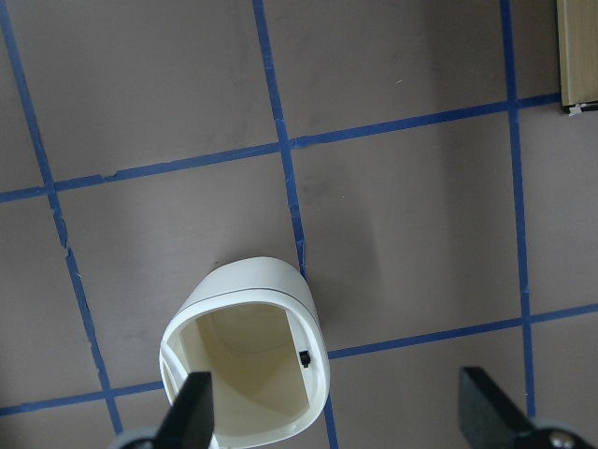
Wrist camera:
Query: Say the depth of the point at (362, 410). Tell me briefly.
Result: Relative to the camera, the point at (362, 410) sits at a depth of 19.9 inches.
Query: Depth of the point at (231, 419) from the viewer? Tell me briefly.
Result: Measured from the camera, the point at (231, 419) is 14.5 inches away.
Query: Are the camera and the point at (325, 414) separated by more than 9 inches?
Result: Yes
